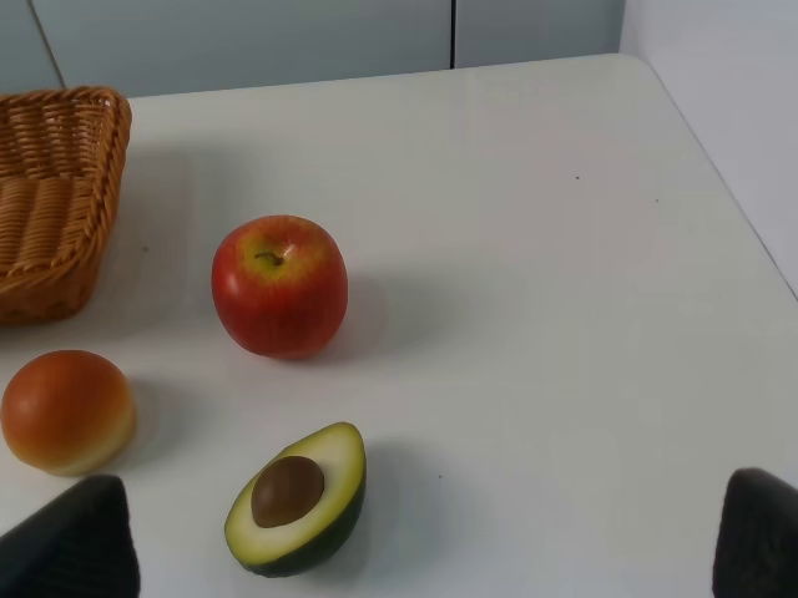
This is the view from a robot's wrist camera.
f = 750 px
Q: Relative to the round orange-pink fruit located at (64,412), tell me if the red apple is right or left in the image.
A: Right.
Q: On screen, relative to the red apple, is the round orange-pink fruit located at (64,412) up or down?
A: Down.
